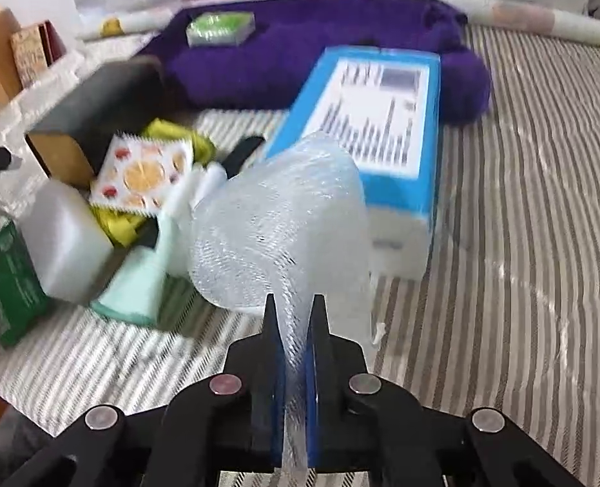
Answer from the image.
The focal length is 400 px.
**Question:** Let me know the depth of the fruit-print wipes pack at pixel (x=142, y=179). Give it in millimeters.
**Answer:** The depth is 252 mm.

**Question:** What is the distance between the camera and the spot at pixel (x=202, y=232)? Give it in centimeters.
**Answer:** 15 cm or so.

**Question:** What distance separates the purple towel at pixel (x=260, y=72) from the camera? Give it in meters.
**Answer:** Roughly 0.31 m from the viewpoint.

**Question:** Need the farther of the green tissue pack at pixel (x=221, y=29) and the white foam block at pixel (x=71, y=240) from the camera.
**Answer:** The more distant is the green tissue pack.

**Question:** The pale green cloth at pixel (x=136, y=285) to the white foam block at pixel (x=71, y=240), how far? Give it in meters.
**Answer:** Somewhere around 0.05 m.

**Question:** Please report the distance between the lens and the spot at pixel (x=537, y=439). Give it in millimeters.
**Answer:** Close to 148 mm.

